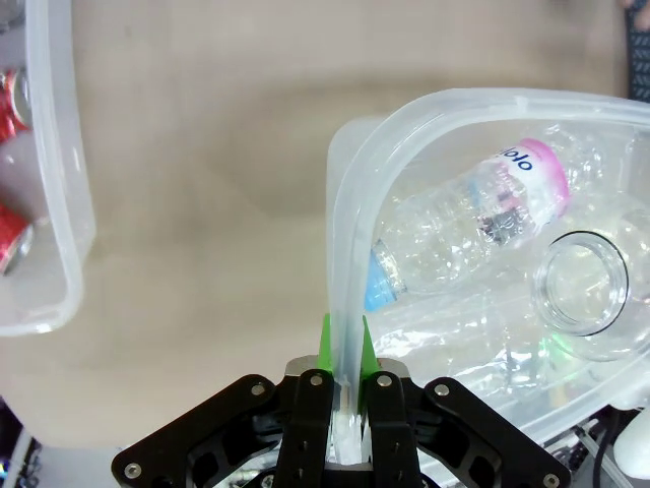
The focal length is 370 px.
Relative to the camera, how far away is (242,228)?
307 mm

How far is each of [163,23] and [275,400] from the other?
0.891ft

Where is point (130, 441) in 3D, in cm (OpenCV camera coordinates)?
(-24.9, 24.6, 38.1)

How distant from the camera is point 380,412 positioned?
0.309 ft

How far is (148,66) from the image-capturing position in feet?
0.775

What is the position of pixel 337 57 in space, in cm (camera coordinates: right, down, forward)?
(1.0, -15.2, 26.6)

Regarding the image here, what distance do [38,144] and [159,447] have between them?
17.7cm

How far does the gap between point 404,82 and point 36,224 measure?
1.146 feet

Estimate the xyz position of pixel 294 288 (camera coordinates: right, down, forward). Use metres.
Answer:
(-0.029, 0.036, 0.341)

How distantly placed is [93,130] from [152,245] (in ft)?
0.364

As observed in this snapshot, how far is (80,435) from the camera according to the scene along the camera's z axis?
1.192 feet

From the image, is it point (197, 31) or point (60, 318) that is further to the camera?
point (197, 31)

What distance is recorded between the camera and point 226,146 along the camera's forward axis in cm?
27.7

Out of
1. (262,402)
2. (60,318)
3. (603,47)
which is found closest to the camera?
(262,402)

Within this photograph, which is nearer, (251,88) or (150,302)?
(251,88)

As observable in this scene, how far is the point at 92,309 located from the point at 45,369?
123mm

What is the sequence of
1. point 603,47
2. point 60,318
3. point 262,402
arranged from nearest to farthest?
1. point 262,402
2. point 60,318
3. point 603,47

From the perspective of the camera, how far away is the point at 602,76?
320 mm

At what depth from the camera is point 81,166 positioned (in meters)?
0.253

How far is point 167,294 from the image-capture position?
1.034ft

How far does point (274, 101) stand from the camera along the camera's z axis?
0.887ft

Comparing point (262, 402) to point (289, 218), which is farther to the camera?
point (289, 218)

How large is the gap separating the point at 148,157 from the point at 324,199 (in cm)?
15.1
